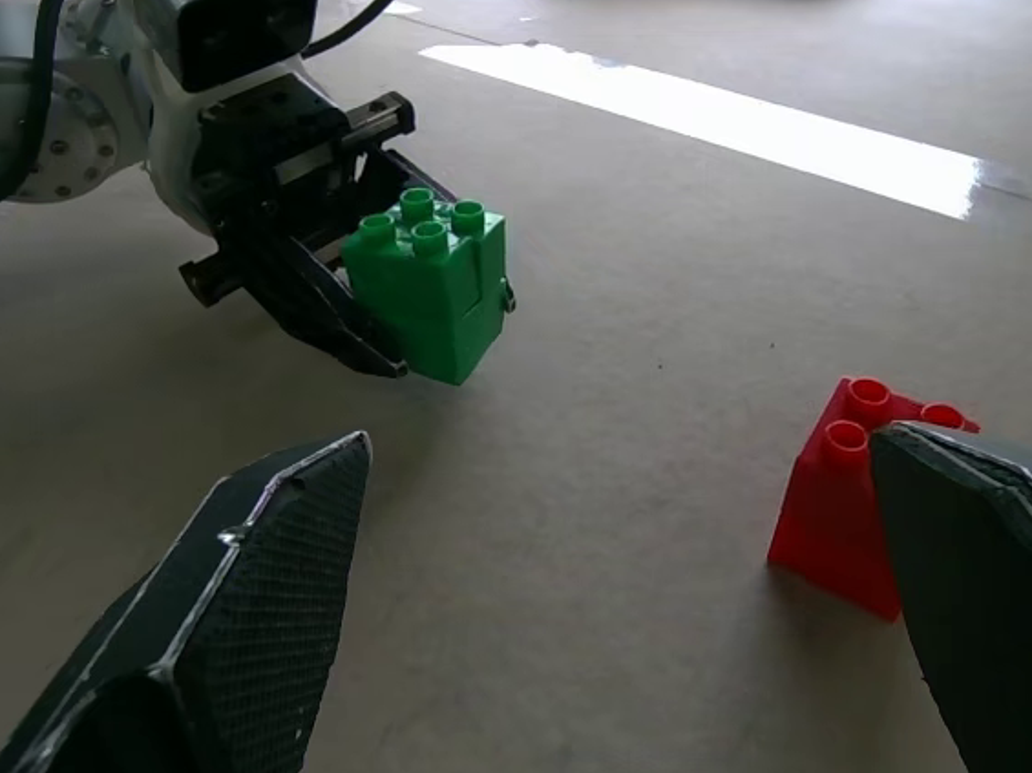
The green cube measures 43 mm across.
